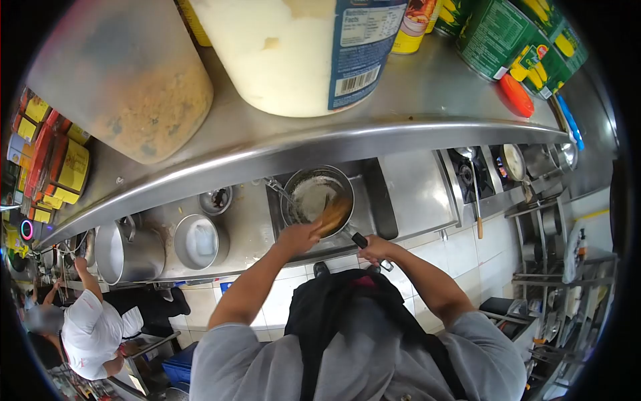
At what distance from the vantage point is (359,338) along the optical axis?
263 millimetres

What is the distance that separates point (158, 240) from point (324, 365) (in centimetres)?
84.4

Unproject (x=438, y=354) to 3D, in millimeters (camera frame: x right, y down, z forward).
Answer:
(177, 209, 192)

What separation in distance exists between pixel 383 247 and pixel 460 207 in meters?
0.54

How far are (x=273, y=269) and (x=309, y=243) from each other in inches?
5.59

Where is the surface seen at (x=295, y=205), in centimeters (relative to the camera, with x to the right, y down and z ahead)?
(-6.7, -0.2, 80.2)

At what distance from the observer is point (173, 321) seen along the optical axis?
124.0 centimetres

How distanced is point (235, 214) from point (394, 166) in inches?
25.02

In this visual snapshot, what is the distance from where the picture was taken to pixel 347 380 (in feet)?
0.58

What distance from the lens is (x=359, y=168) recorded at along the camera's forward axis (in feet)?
3.15

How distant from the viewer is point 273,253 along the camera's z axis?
52.5cm

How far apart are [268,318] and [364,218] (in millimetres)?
1040

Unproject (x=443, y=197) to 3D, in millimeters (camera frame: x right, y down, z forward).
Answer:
(540, -37, 726)

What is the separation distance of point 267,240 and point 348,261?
0.84 m

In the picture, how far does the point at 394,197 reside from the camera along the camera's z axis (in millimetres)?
741

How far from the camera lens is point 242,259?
0.71 meters

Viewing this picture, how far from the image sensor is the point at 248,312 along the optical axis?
38.9cm

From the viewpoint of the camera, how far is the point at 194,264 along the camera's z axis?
0.64 meters
